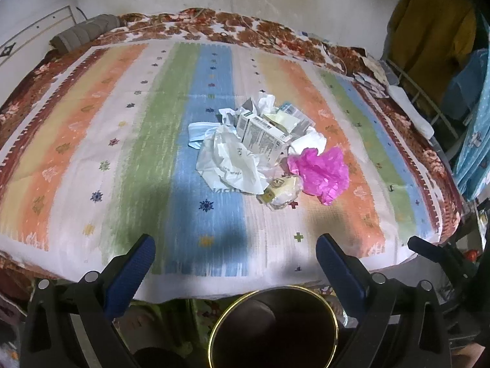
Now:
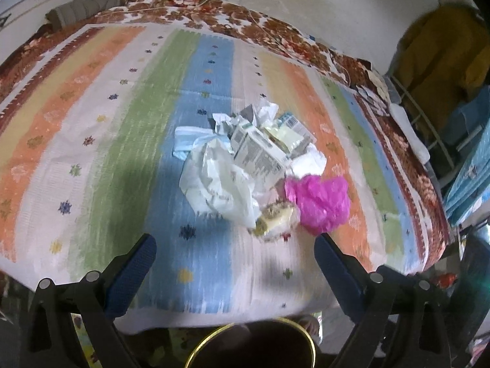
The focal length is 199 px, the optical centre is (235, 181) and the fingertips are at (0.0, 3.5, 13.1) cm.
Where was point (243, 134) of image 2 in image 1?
[245, 120]
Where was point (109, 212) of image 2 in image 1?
[137, 195]
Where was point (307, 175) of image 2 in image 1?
[305, 149]
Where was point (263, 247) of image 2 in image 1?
[273, 214]
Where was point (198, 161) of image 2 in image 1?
[210, 147]
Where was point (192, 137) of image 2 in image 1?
[203, 129]
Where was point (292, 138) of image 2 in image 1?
[290, 121]
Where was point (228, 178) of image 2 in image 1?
[236, 155]
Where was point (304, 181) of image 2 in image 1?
[303, 154]
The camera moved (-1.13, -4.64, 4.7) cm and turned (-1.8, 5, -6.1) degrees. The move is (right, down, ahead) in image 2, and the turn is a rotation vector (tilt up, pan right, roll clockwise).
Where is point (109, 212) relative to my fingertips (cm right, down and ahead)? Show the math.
In image 1: (137, 195)
Lens distortion: too large to triangulate
Depth ≈ 22.8 cm
Right of the camera ≈ -17.0 cm
Down from the camera ≈ 4.1 cm
Offset = (right, down, depth) - fingertips = (-17.0, 4.1, 22.8) - (0.0, 3.5, 13.1) = (-17.0, 0.6, 9.7) cm
Is that point where the fingertips would close? no
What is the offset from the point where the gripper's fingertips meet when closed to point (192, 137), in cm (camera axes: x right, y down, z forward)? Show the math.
In image 1: (203, 129)
Lens distortion: small
Without the rotation = (203, 129) rotated by (1.8, -5, 6.1) degrees = (191, 117)
Parallax in y = 117 - 137 = -20 px
Pixels from centre = 117 - 181 = -64 px
Depth = (focal length * move down - pixels from centre * move ahead) / parallax = (199 * (-4.64) - (-64) * 4.7) / (-20) = (-923.36 - (-300.8)) / (-20) = -622.56 / (-20) = 31.1 cm
Right of the camera ≈ -7.0 cm
Down from the camera ≈ -7.2 cm
Offset = (right, down, depth) - fingertips = (-7.0, -7.2, 31.1) - (0.0, 3.5, 13.1) = (-7.0, -10.7, 18.0) cm
Is that point where the fingertips would close? no
